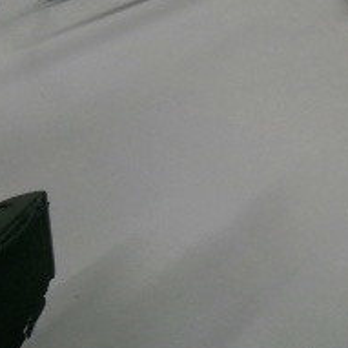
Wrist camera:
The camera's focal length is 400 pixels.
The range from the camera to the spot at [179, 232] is 13.0 centimetres.
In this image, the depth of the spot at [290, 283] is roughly 12.4 centimetres.
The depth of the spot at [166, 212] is 13.4 centimetres.
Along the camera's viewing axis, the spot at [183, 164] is 14.6 centimetres out.
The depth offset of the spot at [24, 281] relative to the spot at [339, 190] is -7.0 centimetres.
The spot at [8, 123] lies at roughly 15.0 centimetres from the camera.
